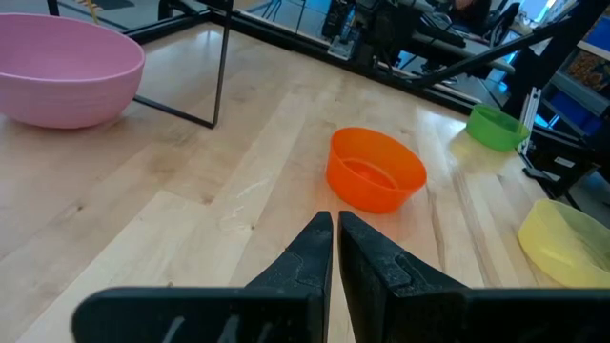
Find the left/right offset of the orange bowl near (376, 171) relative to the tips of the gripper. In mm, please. Looks like 77 millimeters to the right.
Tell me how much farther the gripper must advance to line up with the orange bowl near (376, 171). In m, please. 0.279 meters or so.
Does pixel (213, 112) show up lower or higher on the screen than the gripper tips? In the camera image, pixel (213, 112) appears higher than the gripper tips.
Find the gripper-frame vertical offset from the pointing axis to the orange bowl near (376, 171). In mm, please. It's 77 millimeters down.
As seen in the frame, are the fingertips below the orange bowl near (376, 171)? Yes.
